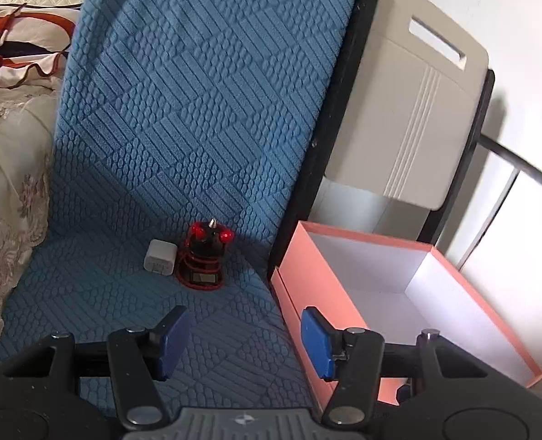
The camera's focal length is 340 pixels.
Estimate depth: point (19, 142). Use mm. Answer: Approx. 349 mm.
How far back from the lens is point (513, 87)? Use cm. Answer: Approx. 60.8 cm.
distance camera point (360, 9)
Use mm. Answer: Approx. 407 mm.
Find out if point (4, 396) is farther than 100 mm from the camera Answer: No.
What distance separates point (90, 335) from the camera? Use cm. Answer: Approx. 32.9 cm.
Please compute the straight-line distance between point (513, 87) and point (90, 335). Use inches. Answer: Approx. 36.8 in.
